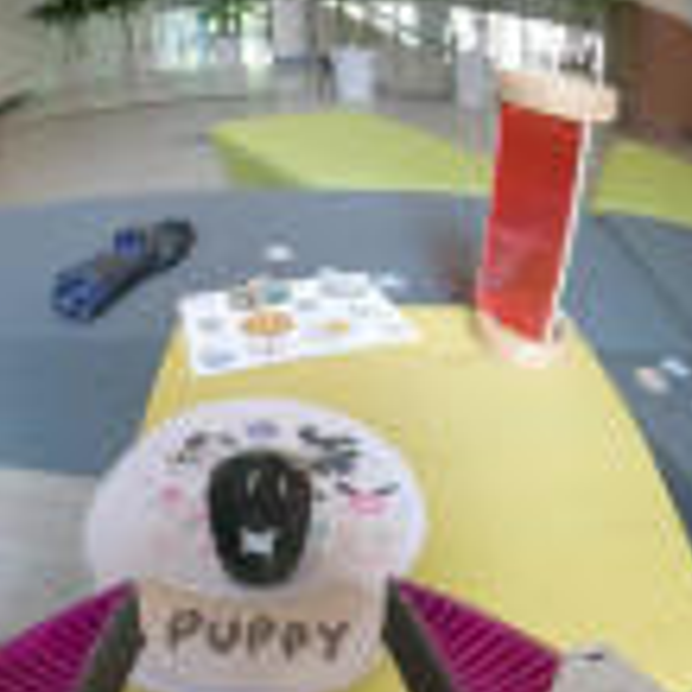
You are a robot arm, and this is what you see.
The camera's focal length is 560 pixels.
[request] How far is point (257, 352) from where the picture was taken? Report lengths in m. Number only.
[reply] 0.49
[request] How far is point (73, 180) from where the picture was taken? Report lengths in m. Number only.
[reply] 2.44
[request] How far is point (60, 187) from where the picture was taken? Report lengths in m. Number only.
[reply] 2.39
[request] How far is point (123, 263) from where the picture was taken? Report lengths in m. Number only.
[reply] 0.65
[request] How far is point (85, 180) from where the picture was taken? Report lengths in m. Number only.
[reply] 2.43
